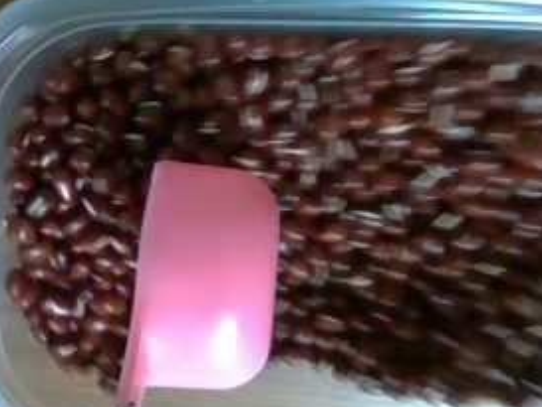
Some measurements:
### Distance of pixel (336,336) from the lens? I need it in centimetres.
17.7cm

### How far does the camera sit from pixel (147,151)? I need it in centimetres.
14.7cm

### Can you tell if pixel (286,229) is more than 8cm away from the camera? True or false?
true

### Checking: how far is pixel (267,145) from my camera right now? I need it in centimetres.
15.3cm

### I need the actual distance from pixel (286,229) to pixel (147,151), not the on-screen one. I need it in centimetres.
4.0cm

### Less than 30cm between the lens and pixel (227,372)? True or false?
true

